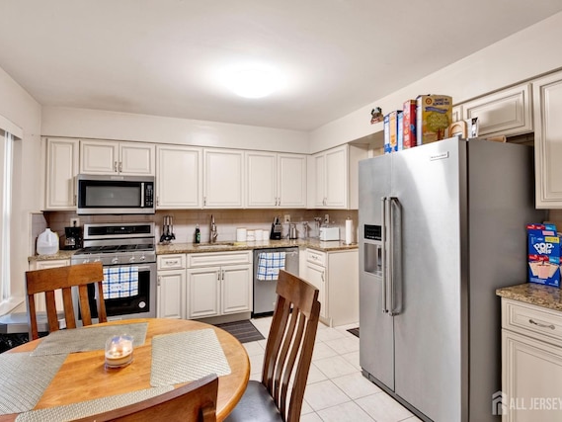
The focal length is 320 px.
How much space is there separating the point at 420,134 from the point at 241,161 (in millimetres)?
2359

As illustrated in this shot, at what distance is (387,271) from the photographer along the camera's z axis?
6.96ft

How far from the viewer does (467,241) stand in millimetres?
1743

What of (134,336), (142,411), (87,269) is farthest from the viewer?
(87,269)

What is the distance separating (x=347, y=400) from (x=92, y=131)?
11.4 ft

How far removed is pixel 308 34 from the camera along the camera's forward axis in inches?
76.3

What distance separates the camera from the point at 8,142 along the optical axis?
2.64 metres

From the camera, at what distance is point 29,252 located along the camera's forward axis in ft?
9.73

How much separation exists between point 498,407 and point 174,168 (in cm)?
351

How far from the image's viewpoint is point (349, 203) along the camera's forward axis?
12.0 feet

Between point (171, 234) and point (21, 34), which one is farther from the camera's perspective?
point (171, 234)

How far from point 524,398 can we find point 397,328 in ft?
2.31

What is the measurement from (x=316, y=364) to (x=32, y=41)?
311 centimetres

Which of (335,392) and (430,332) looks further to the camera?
(335,392)

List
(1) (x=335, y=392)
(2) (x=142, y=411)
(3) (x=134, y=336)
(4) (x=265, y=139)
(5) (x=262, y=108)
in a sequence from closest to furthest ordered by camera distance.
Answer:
(2) (x=142, y=411)
(3) (x=134, y=336)
(1) (x=335, y=392)
(5) (x=262, y=108)
(4) (x=265, y=139)

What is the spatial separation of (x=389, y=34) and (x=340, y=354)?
8.40 ft

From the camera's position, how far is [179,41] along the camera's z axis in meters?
2.01

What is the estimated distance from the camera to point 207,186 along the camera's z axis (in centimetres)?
384

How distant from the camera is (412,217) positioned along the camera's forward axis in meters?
2.02

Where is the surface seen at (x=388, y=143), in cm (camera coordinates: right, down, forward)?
(81, -51, 239)

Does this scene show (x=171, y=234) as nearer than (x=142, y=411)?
No

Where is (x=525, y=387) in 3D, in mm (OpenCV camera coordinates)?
(1274, 920, 1652)

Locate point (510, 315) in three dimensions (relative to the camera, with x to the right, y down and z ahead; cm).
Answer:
(126, 57, 174)
